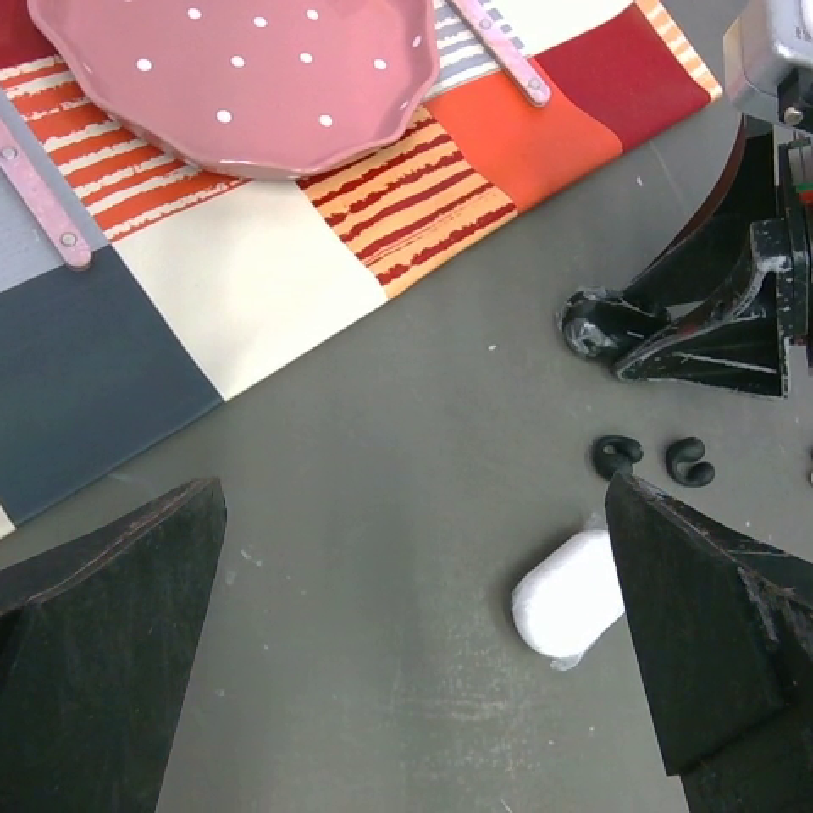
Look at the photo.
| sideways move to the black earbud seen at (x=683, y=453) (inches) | right 5.5 |
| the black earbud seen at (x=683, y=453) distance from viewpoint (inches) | 13.5 |
